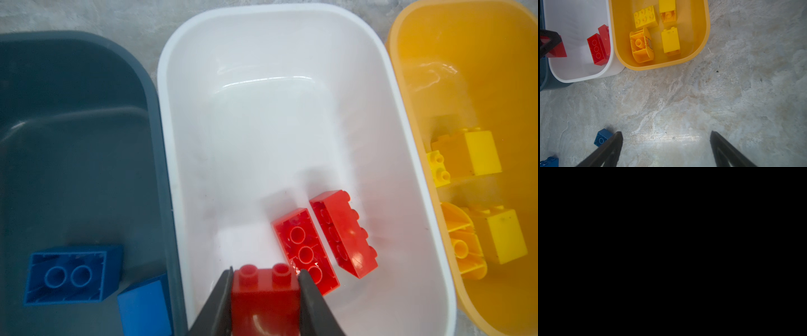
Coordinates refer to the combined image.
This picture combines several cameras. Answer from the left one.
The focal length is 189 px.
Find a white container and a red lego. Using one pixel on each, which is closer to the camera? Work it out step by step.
White container: at (261, 116), depth ≈ 18.6 cm
Red lego: at (264, 294), depth ≈ 7.7 cm
Compare the depths: 7.7 < 18.6
Answer: red lego
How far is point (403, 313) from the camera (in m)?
0.14
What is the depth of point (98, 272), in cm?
13.8
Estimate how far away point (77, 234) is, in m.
0.15
